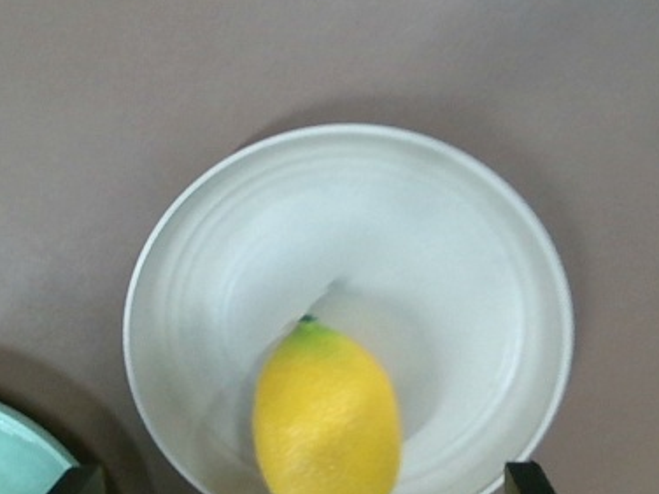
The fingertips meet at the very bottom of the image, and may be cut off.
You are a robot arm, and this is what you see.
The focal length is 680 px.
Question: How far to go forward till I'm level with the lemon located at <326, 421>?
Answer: About 10.6 centimetres, forward only.

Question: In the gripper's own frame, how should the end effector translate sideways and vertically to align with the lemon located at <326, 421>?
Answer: Move the gripper 0.2 centimetres right and 3.1 centimetres down.

